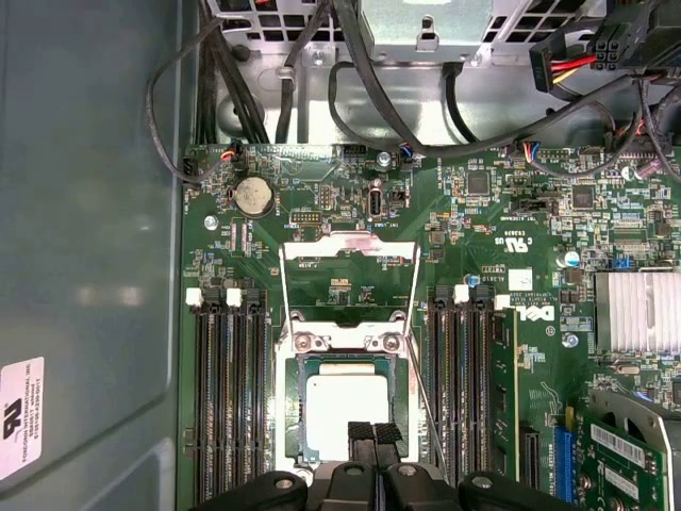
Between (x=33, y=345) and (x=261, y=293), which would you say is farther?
(x=261, y=293)

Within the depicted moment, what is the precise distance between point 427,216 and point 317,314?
0.263 ft

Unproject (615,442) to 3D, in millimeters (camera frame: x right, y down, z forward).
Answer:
(118, 78, 178)

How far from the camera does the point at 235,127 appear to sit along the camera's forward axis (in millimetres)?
249

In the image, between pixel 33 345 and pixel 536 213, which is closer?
pixel 33 345

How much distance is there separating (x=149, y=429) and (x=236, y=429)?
44 mm

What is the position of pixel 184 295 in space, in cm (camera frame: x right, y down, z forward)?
(-8.5, 1.9, 22.8)

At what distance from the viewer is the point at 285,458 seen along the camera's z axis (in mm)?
221

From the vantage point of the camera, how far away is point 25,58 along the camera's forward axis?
117 millimetres

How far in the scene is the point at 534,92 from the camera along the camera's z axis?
249 millimetres

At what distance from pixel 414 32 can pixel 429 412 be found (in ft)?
0.59

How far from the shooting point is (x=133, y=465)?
18.2 cm

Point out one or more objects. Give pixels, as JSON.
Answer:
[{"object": "cpu cover", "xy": [367, 243]}]

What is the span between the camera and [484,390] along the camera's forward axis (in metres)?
0.22

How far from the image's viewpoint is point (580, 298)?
0.23 meters

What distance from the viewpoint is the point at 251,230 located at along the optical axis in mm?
230

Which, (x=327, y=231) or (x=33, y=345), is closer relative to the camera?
(x=33, y=345)

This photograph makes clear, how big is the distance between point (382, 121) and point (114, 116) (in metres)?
0.14
